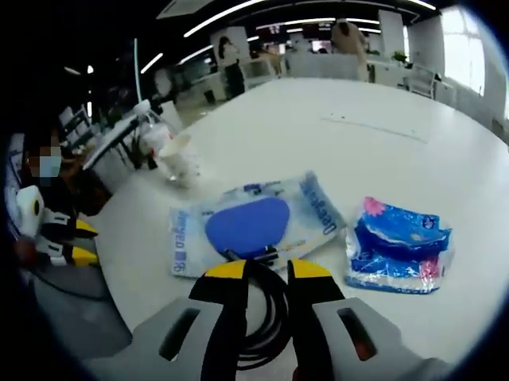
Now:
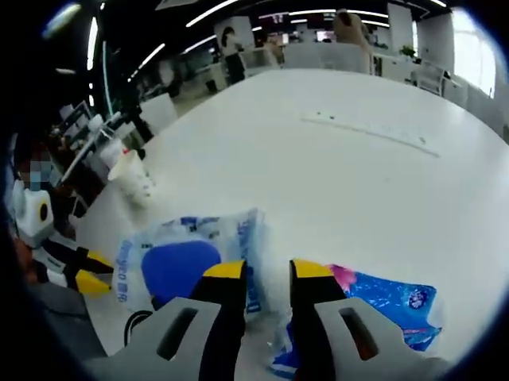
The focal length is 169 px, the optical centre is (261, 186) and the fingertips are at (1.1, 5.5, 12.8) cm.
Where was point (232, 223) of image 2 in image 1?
[294, 182]
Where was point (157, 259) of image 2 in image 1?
[221, 221]
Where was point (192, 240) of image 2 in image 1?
[259, 199]
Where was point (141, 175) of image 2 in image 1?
[195, 155]
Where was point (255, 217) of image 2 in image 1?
[314, 175]
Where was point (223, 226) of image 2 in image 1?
[286, 185]
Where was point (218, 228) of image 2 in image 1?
[282, 187]
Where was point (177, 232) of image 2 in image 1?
[240, 198]
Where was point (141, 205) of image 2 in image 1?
[189, 184]
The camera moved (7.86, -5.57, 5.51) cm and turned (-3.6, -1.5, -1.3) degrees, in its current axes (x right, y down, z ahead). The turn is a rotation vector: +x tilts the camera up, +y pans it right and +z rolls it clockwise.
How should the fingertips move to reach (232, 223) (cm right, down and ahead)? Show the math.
Match in image 1: (294, 182)
Lens distortion: small
Corrected for the turn = (294, 182) rotated by (3.6, 1.5, 1.3) degrees = (299, 172)
Parallax in x = 299 − 232 = 67 px
Pixels from centre = 299 − 261 = 38 px
Depth = (focal length × move right − pixels from centre × move ahead) ÷ parallax = (169 × 7.86 − 38 × 5.51) ÷ 67 = (1328.34 − 209.38) ÷ 67 = 1118.96 ÷ 67 = 16.7 cm
Right of the camera = (x − centre x) × depth ÷ focal length = (232 − 261) × 16.7 ÷ 169 = -2.9 cm
Down from the camera = (y − centre y) × depth ÷ focal length = (223 − 186) × 16.7 ÷ 169 = 3.7 cm
From the fingertips = (right, down, depth) − fingertips = (-2.9, 3.7, 16.7) − (1.1, 5.5, 12.8) = (-4.0, -1.8, 3.9) cm
Between the fingers? no
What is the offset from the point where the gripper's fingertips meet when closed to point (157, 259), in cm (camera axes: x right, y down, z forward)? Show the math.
Match in image 1: (221, 221)
Lens distortion: too large to triangulate
Depth by eye ≈ 15.6 cm
Right of the camera ≈ -12.2 cm
Down from the camera ≈ 8.5 cm
From the fingertips = (right, down, depth) − fingertips = (-12.2, 8.5, 15.6) − (1.1, 5.5, 12.8) = (-13.3, 3.0, 2.8) cm
Between the fingers? no
